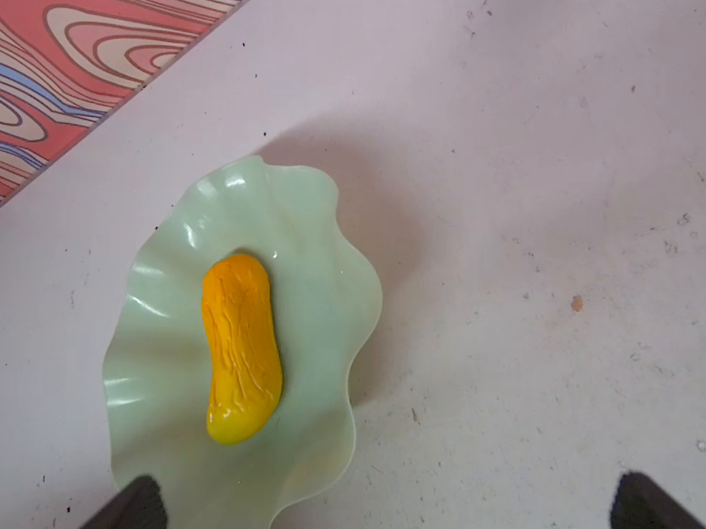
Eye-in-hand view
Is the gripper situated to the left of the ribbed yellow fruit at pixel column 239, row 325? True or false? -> False.
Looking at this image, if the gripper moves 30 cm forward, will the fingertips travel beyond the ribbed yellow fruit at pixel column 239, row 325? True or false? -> True.
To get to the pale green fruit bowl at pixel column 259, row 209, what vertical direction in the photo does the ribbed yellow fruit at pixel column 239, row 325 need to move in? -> Up.
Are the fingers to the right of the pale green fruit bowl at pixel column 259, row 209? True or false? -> True.
